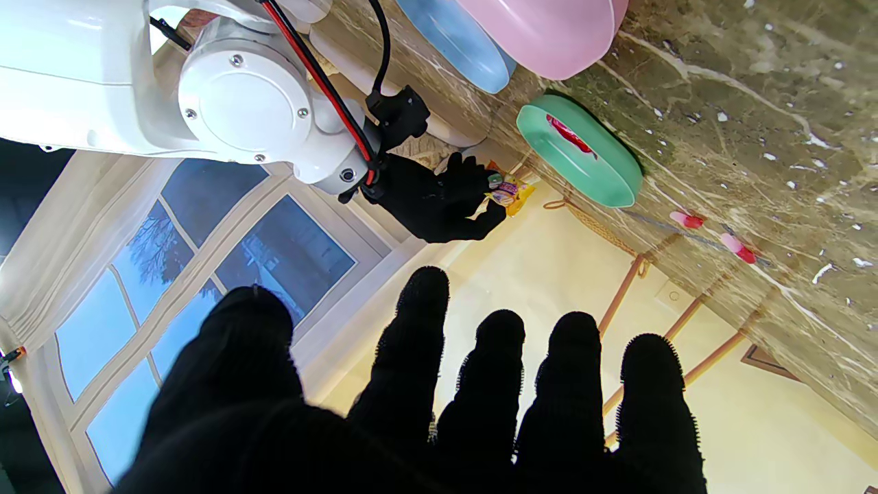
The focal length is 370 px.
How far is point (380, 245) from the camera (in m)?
0.666
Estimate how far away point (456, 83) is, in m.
0.495
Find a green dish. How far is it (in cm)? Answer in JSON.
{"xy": [590, 167], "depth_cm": 34.3}
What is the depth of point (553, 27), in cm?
21.8
